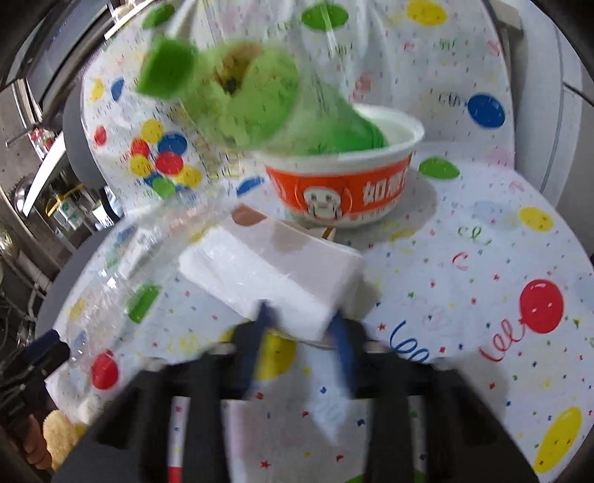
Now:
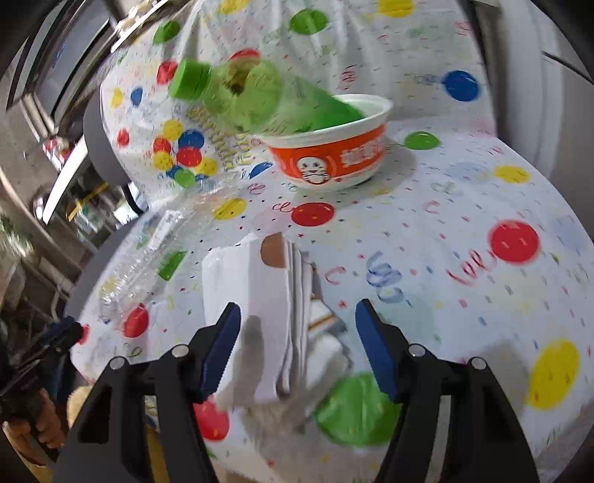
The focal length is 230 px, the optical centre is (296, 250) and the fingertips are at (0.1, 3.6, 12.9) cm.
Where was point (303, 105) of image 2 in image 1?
[323, 120]
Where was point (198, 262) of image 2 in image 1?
[173, 311]
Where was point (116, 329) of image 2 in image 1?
[84, 371]
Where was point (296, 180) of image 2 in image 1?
[296, 210]
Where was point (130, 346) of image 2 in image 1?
[100, 398]
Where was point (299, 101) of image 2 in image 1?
[319, 115]
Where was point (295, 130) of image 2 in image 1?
[305, 151]
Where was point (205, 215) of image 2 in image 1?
[183, 242]
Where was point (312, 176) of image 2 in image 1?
[321, 210]
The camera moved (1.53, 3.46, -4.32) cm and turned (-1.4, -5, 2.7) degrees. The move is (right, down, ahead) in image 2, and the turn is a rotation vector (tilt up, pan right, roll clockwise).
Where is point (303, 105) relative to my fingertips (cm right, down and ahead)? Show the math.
In image 1: (323, 120)
Lens distortion: large, but it has little effect on this depth
With the camera's turn undone = (323, 120) rotated by (1.4, 5, -2.7) degrees = (338, 109)
Parallax in x = 338 − 303 = 35 px
Pixels from centre = 338 − 296 = 42 px
Depth = (focal length × move right − pixels from centre × move ahead) ÷ parallax = (230 × 1.53 − 42 × (-4.32)) ÷ 35 = (351.9 − (-181.44)) ÷ 35 = 533.34 ÷ 35 = 15.2 cm
Right of the camera ≈ 0.6 cm
Down from the camera ≈ -11.3 cm
Offset = (right, down, depth) − fingertips = (0.6, -11.3, 15.2) − (0.1, 3.6, 12.9) = (0.5, -14.9, 2.3) cm
If I closed now, would that point be between the fingertips? no
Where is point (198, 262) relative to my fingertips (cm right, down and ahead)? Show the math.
In image 1: (173, 311)
Lens distortion: too large to triangulate
Depth ≈ 20.4 cm
Right of the camera ≈ -9.3 cm
Down from the camera ≈ 1.1 cm
Offset = (right, down, depth) − fingertips = (-9.3, 1.1, 20.4) − (0.1, 3.6, 12.9) = (-9.4, -2.5, 7.5) cm
If I closed now, would that point be between the fingertips? no
